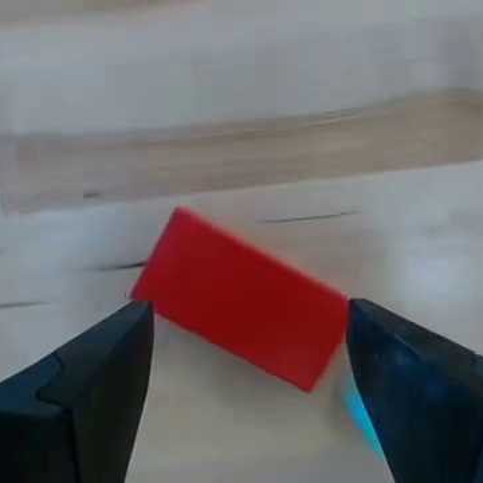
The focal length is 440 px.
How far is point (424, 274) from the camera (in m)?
0.138
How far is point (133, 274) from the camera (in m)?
0.141
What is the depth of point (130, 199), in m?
0.138
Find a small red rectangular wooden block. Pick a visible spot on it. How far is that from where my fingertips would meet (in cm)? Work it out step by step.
Where the fingertips would meet: at (255, 321), depth ≈ 11.0 cm
Small red rectangular wooden block: at (239, 295), depth ≈ 12.3 cm
Ahead = object depth − fingertip depth = 12.3 − 11.0 = 1.3 cm
Right of the fingertips ≈ -0.3 cm
Down from the fingertips ≈ -0.5 cm
Straight-line distance = √(ahead² + right² + down²) = √(1.3² + (-0.3)² + (-0.5)²) = 1.4 cm
